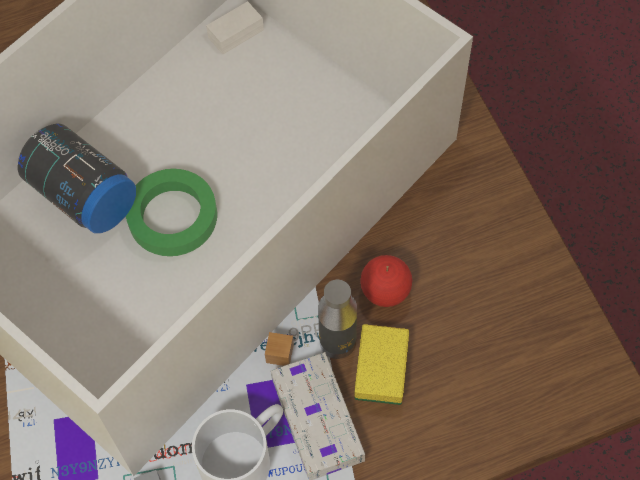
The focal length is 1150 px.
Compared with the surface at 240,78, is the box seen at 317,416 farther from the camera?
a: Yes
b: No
b
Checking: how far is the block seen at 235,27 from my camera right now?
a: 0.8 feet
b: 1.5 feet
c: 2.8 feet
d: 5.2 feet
d
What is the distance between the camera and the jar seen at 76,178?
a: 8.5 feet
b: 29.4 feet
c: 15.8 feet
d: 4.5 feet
d
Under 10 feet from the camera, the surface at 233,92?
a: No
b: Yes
b
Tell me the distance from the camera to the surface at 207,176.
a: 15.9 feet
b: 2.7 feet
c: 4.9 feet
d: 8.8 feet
c
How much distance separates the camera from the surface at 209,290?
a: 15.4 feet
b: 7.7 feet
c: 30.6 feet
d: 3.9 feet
d
